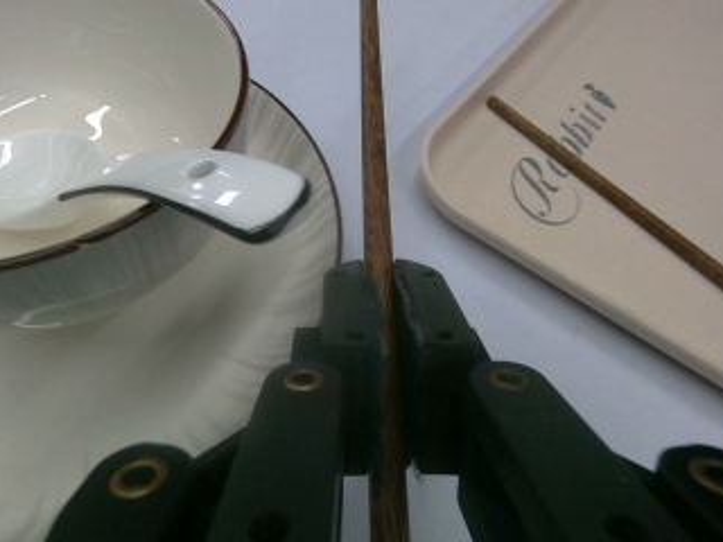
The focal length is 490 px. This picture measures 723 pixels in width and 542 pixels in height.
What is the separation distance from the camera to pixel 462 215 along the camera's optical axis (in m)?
0.19

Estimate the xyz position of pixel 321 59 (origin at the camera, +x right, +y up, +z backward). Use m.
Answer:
(-0.020, 0.103, -0.239)

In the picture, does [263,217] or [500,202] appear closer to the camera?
[263,217]

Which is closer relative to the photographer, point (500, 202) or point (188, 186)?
point (188, 186)

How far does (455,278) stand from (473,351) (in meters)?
0.11

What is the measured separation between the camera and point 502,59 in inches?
9.42

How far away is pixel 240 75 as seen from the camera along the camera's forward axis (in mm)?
121

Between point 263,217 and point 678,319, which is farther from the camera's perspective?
point 678,319

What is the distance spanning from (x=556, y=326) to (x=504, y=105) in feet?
0.36

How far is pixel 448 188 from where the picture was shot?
20.5cm

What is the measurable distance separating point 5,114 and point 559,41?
0.26 metres

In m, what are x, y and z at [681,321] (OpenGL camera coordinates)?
(0.118, -0.019, -0.188)

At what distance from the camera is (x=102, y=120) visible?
152 mm

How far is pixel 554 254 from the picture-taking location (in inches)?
7.69

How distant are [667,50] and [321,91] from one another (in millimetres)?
200

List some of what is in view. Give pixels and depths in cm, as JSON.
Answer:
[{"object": "bowl", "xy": [23, 68], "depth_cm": 14.6}, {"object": "plate", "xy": [193, 328], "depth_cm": 15.2}]

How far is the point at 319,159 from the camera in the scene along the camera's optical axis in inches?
6.50

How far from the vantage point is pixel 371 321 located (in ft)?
0.26
